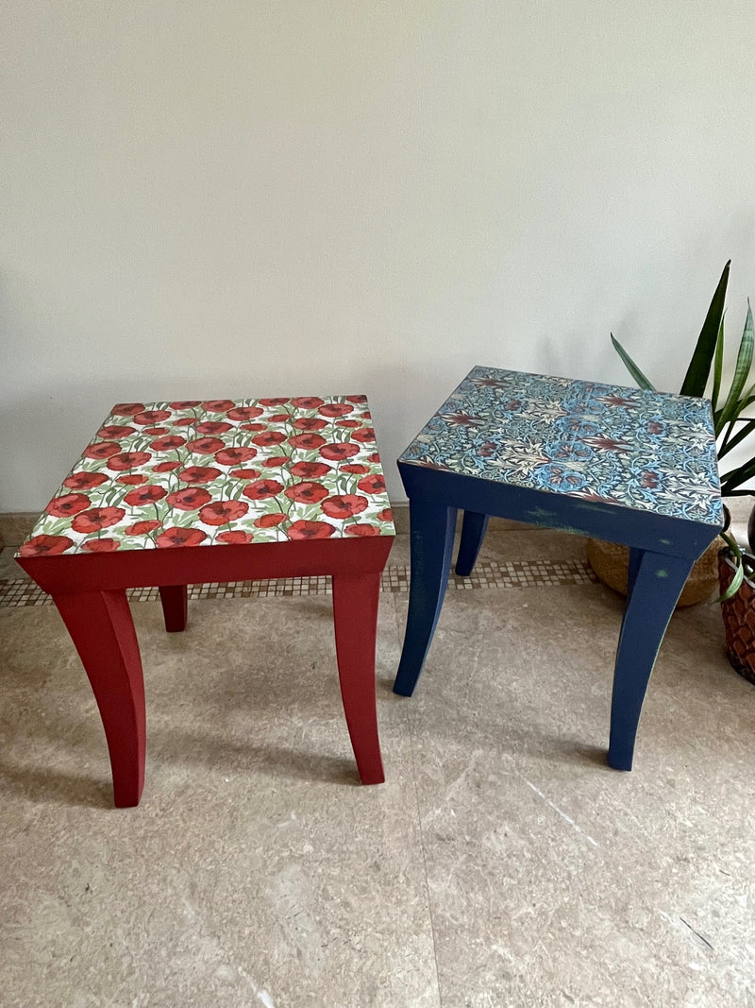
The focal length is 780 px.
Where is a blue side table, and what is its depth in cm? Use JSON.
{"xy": [569, 491], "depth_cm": 90.1}
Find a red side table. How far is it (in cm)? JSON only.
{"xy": [214, 535], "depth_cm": 84.5}
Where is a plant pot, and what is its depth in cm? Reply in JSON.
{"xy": [619, 571], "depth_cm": 133.4}
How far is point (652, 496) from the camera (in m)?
0.891
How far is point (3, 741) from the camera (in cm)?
110.1
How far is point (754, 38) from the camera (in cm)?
110.3
